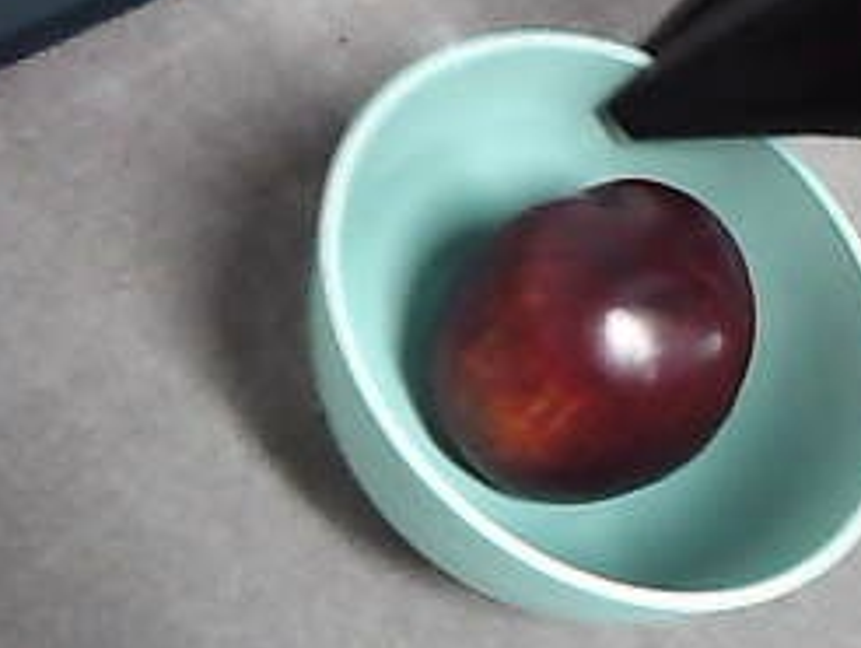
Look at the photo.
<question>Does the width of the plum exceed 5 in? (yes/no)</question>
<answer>no</answer>
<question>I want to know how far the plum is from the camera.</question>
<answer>11.6 in</answer>
